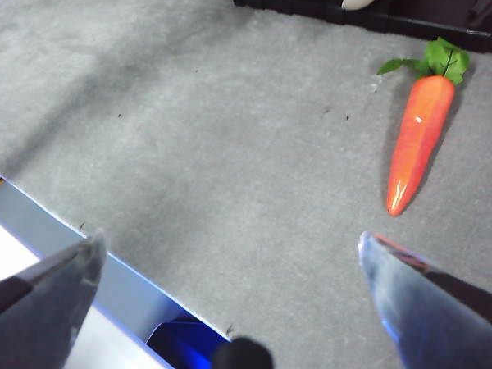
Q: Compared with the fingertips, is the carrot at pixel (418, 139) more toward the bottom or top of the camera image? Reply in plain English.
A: The carrot at pixel (418, 139) is closer to the top edge than the fingertips.
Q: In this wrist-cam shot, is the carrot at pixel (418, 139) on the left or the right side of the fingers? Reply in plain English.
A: In the photo, the carrot at pixel (418, 139) is found to the right of the gripper.
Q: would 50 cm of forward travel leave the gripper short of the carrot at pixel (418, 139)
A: No.
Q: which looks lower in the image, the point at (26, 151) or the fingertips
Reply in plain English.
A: In the image, the fingertips appear lower than the point at (26, 151).
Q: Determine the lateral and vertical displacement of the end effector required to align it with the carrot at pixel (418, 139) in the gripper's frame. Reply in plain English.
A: The in-plane displacement from the gripper axis to the carrot at pixel (418, 139) amounts to 16.6 cm to the right and 2.3 cm down.
